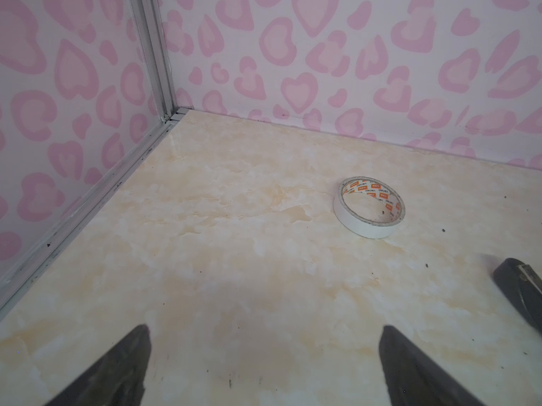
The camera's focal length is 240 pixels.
- measured depth of the surface at 291,8: 40 centimeters
- depth to the surface at 117,207: 32 centimeters
- estimated depth of the surface at 425,397: 7 centimeters
- the surface at 3,354 depth (from camera): 20 centimeters
- the surface at 203,268 to the surface at 117,207 straight line: 16 centimeters
- the surface at 369,14 z-depth: 38 centimeters
